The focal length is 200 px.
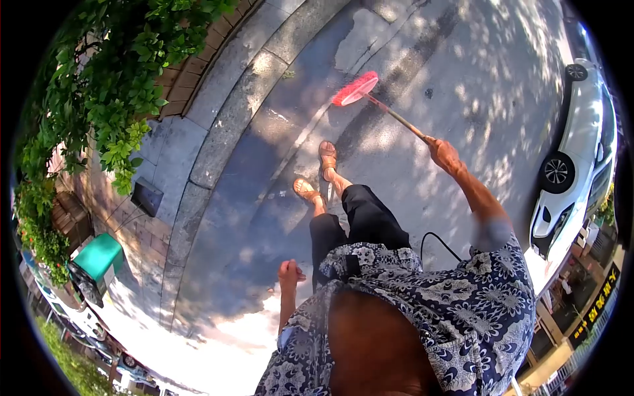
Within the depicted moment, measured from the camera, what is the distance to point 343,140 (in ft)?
4.280

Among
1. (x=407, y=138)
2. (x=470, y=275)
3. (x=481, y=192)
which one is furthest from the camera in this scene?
(x=407, y=138)

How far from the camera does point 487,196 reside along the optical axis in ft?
1.168

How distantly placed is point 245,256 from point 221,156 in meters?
0.922

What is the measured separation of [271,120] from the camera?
1.220 metres

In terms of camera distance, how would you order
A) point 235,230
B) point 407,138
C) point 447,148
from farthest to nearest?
point 235,230 → point 407,138 → point 447,148

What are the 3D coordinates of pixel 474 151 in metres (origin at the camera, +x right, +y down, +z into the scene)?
(1.374, -0.415, 1.419)

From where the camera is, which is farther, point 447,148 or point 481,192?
point 447,148

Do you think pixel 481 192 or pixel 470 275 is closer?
pixel 470 275

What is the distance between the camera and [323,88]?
1136 millimetres

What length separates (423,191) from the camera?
1522 mm

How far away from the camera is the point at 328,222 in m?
0.916

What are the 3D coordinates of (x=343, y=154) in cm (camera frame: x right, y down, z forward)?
(14.9, -29.5, 135.9)

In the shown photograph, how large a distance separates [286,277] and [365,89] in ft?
3.348

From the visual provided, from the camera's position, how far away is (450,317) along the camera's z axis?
0.565ft

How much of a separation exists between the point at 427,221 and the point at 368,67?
1.350m

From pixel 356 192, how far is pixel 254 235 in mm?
1039

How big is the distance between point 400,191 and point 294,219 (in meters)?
0.862

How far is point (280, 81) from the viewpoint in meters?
1.109

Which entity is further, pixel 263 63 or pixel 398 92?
pixel 398 92

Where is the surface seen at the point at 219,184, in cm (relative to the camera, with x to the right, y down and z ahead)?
(-75.1, -9.5, 136.7)

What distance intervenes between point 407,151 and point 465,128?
2.076 feet

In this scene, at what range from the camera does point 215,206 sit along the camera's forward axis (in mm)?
1437
